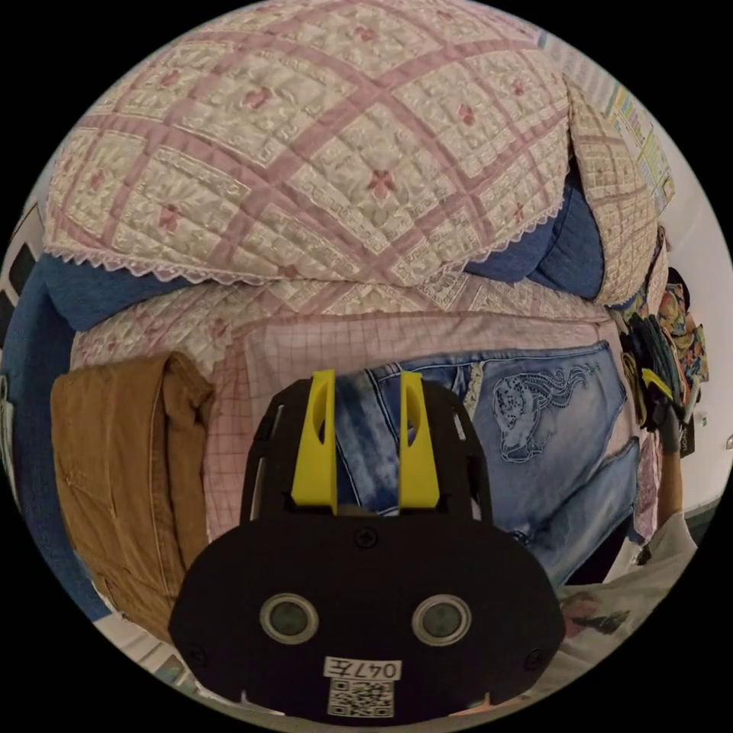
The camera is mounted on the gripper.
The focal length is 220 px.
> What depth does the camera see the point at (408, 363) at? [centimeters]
approximately 31.6 cm
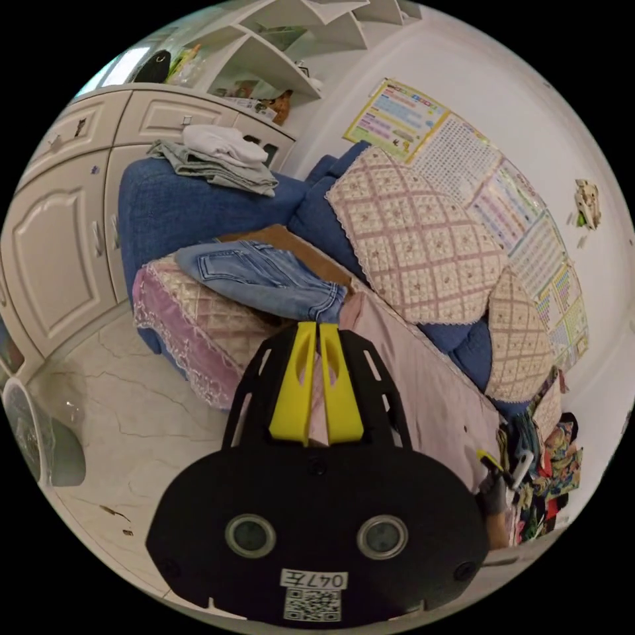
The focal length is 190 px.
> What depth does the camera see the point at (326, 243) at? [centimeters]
approximately 92.1 cm
